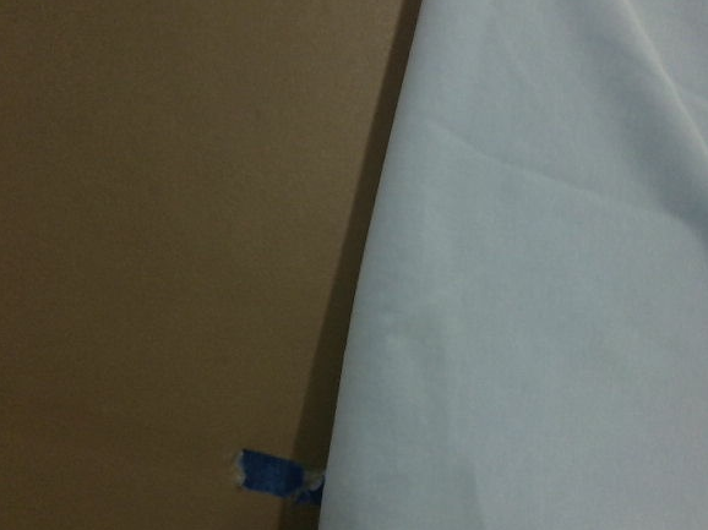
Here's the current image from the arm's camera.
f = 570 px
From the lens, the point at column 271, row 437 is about sixteen centimetres away.
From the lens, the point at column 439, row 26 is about eighteen centimetres away.
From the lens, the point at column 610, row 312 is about twenty centimetres away.
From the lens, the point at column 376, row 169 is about seventeen centimetres away.
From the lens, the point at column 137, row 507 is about fourteen centimetres away.
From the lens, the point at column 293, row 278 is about sixteen centimetres away.
